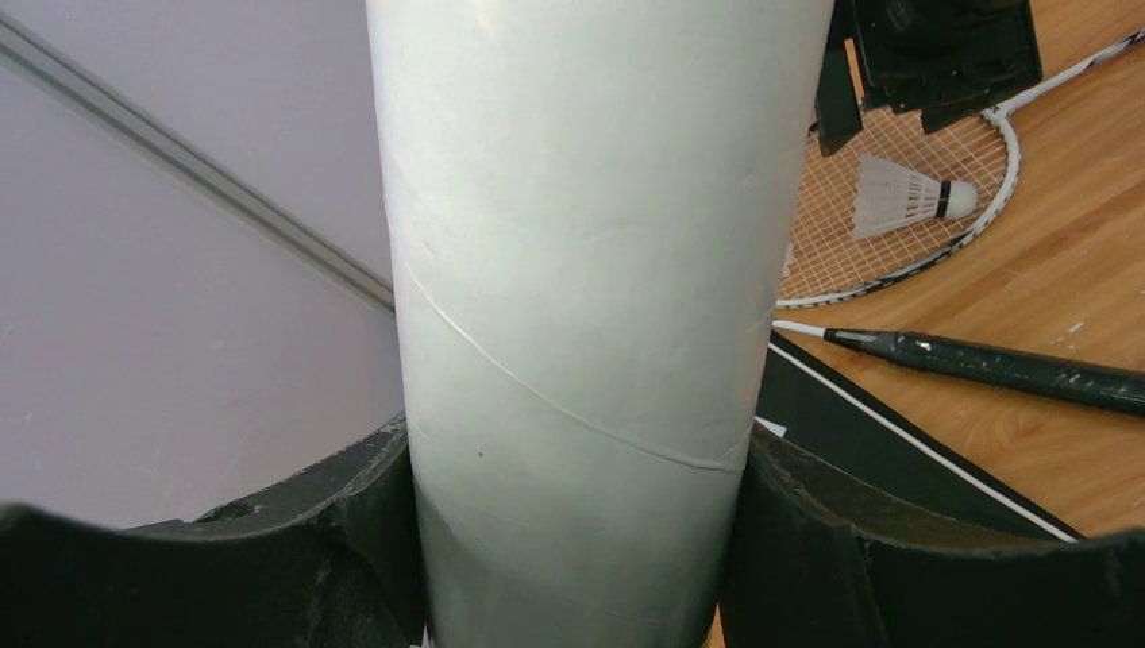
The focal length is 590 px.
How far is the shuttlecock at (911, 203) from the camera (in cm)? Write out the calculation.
Physical span ≈ 7.8 cm
Endpoints: (856, 196), (972, 211)
Span in pixels = √((972 − 856)² + (211 − 196)²) = 117 px
Depth = focal length × physical span / span in pixels = 590 × 7.8 / 117 = 39.3 cm
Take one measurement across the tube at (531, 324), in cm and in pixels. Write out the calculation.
Physical span ≈ 5.2 cm
Endpoints: (398, 324), (770, 324)
Span in pixels = 770 − 398 = 372 px
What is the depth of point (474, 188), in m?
0.067
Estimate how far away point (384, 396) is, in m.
0.687
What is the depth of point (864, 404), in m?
0.369
